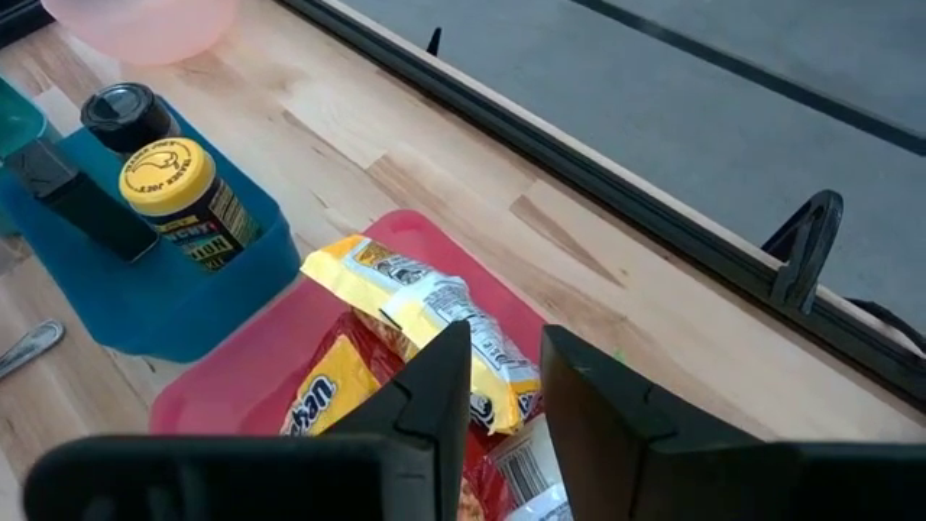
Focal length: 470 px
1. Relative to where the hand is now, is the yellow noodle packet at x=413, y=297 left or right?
left
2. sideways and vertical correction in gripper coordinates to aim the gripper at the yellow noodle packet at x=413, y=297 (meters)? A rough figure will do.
left: 0.03 meters; down: 0.03 meters
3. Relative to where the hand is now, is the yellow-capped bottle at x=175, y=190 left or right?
left
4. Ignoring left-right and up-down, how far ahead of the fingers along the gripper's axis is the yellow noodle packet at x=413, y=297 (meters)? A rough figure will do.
0.09 meters
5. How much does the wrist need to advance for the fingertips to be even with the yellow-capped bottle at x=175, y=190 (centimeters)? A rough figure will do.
16 centimeters
